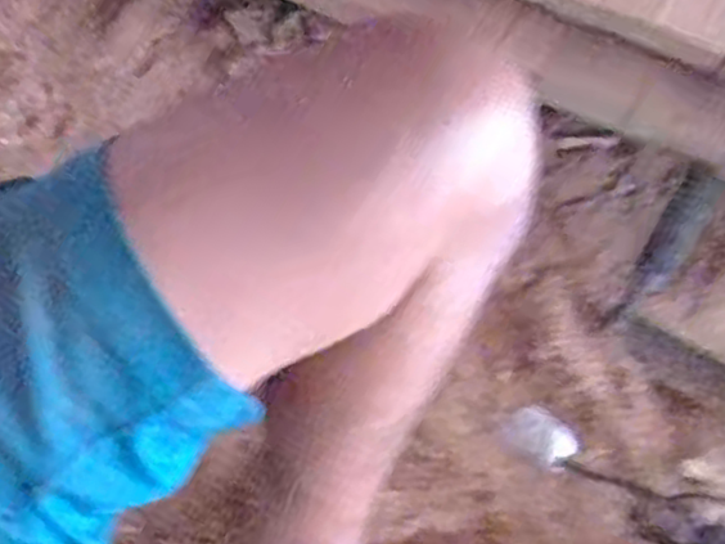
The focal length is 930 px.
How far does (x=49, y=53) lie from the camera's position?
971mm

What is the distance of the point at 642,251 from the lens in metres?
0.841

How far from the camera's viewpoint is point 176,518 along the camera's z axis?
68.7 cm

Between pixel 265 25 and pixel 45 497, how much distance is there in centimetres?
62.7

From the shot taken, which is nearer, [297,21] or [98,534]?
[98,534]

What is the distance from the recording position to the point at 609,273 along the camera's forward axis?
84.4 cm

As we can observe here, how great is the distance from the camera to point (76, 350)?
1.367 ft

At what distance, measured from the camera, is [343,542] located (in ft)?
1.936

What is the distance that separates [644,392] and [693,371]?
0.151ft

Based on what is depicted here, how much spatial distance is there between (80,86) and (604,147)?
54.0 cm

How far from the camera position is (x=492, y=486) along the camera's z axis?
28.71 inches

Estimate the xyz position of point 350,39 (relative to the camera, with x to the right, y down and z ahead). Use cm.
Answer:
(-1.3, -22.1, 87.9)

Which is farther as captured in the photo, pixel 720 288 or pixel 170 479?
pixel 720 288

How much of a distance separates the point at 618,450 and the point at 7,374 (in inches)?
20.56

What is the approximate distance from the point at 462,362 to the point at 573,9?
311 millimetres

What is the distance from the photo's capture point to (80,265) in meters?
0.409

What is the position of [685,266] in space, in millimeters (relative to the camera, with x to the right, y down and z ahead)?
(272, -5, 822)

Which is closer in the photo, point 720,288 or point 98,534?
point 98,534

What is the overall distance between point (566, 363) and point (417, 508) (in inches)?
7.25

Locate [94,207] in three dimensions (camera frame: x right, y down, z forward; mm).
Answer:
(-120, -29, 404)

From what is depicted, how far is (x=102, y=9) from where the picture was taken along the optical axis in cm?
99.0
